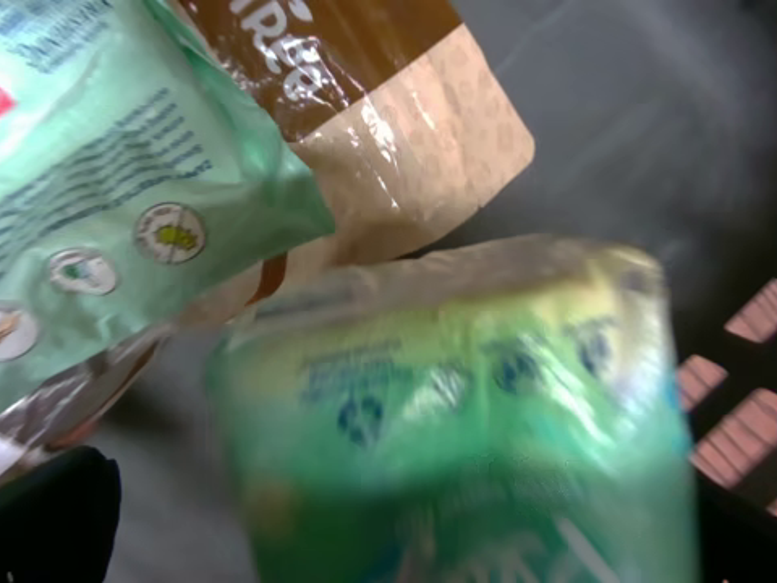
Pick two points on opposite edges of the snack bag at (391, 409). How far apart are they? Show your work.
Real span ≈ 5.0 cm
Opposite edges: (214, 409), (677, 409)
Span in the image = 677 − 214 = 463 px
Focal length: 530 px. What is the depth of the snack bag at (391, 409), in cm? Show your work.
Distance from the camera = focal length × real span ÷ span in the image = 530 × 5.0 ÷ 463 = 5.7 cm
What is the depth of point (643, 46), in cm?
15.3
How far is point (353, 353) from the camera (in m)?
0.05
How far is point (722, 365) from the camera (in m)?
0.14
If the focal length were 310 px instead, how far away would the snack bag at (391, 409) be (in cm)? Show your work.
Distance from the camera = focal length × real span ÷ span in the image = 310 × 5.0 ÷ 463 = 3.3 cm
